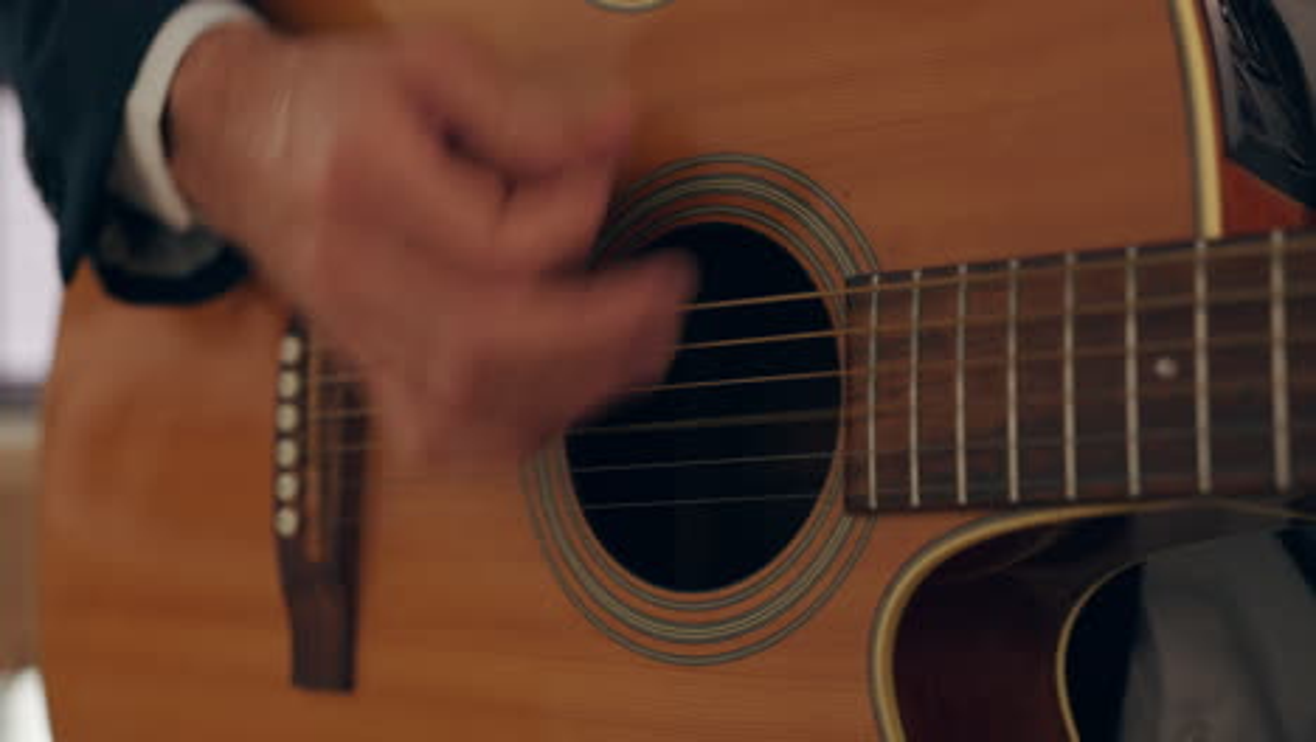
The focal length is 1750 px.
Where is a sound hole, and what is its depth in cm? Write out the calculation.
Location: (718, 431)
Opposite edges: (659, 586), (783, 251)
Size in pixels = √((783 − 659)² + (586 − 251)²) = 357 px
Actual size ≈ 9.9 cm
Distance = focal length × actual size ÷ size in pixels = 1750 × 9.9 ÷ 357 = 48.5 cm
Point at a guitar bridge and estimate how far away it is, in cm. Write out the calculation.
Location: (319, 510)
Opposite edges: (296, 324), (324, 690)
Size in pixels = √((324 − 296)² + (690 − 324)²) = 367 px
Actual size ≈ 11.0 cm
Distance = focal length × actual size ÷ size in pixels = 1750 × 11.0 ÷ 367 = 52.5 cm
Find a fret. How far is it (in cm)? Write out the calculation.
Location: (1280, 366)
Opposite edges: (1278, 231), (1283, 490)
Size in pixels = √((1283 − 1278)² + (490 − 231)²) = 259 px
Actual size ≈ 5.3 cm
Distance = focal length × actual size ÷ size in pixels = 1750 × 5.3 ÷ 259 = 35.8 cm
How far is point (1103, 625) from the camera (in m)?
0.447
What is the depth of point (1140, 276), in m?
0.378
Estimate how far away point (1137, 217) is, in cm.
39.0
